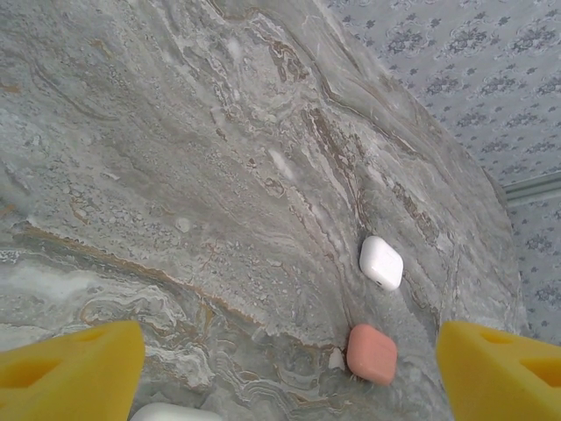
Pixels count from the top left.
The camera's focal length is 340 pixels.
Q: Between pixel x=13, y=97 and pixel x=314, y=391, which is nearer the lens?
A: pixel x=13, y=97
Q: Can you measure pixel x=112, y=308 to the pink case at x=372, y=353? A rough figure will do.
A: 22 centimeters
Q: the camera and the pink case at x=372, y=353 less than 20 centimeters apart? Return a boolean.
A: false
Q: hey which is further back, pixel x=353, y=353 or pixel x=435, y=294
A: pixel x=435, y=294
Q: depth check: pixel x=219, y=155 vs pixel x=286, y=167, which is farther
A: pixel x=286, y=167
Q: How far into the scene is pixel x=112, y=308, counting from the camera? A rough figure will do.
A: 19 centimeters
